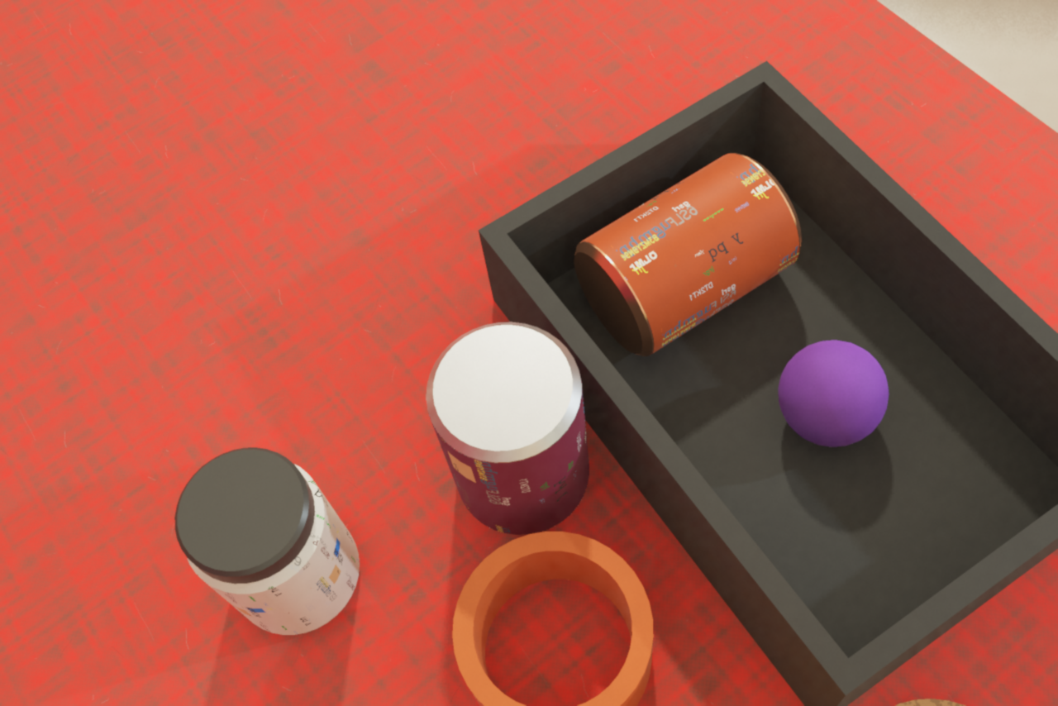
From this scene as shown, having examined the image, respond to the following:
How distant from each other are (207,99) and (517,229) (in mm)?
291

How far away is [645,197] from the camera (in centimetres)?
66.2

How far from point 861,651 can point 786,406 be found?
0.468ft

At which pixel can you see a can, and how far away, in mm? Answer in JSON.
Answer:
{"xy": [688, 253], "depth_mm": 591}

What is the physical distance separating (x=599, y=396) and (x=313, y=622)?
0.19m

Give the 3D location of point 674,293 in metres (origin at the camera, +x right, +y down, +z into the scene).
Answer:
(0.078, -0.031, 0.590)

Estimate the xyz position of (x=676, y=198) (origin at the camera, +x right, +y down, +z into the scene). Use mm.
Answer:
(81, -84, 608)

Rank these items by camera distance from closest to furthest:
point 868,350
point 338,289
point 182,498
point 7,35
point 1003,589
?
1. point 182,498
2. point 1003,589
3. point 868,350
4. point 338,289
5. point 7,35

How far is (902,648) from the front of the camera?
48.4 cm

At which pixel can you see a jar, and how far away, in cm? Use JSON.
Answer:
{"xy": [267, 541], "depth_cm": 50.3}

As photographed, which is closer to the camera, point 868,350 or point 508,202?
point 868,350

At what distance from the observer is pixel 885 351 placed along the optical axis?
0.63 meters

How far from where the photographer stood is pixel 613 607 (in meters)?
0.58

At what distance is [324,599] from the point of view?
55.8 cm

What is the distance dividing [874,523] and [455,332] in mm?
261

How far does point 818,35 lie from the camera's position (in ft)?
2.46

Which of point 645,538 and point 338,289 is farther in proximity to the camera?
point 338,289

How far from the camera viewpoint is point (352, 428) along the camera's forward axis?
0.64 m

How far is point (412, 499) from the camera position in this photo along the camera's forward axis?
61.6 cm
